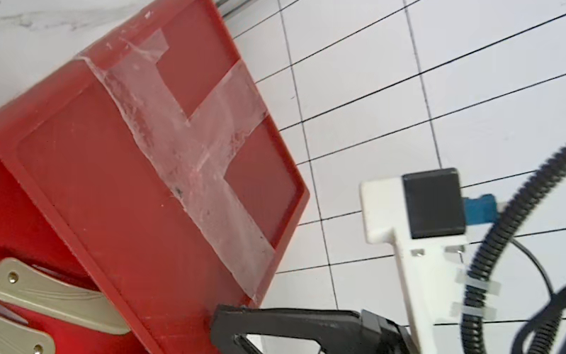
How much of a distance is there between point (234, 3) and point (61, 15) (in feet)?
1.042

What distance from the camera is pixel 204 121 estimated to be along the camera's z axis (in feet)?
1.005

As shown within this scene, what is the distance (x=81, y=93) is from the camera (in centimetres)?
22.6

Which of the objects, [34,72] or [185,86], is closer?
[185,86]

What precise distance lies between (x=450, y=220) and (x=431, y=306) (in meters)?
0.039

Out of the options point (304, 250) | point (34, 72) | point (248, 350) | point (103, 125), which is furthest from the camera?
point (304, 250)

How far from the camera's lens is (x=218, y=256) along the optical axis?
29.1 cm

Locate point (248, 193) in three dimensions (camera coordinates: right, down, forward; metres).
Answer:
(-0.025, 0.011, 0.334)

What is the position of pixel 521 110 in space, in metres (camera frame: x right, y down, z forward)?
(0.234, -0.062, 0.565)

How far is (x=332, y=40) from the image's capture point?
67.7 centimetres

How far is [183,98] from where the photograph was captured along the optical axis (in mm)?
294

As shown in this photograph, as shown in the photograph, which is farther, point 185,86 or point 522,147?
point 522,147

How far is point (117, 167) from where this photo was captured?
23.7cm

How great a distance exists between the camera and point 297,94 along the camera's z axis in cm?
70.5

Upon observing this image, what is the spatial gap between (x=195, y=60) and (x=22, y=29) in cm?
25.7

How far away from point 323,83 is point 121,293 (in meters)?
0.507

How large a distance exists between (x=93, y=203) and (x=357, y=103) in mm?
484

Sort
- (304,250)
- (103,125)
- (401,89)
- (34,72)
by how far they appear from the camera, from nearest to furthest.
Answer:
(103,125) < (34,72) < (401,89) < (304,250)

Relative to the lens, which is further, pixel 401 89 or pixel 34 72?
pixel 401 89

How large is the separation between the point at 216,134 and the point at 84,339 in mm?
148

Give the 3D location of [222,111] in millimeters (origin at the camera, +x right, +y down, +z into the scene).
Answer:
(-42, -41, 326)

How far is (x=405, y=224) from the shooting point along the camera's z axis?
9.57 inches

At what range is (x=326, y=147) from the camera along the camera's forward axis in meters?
0.679
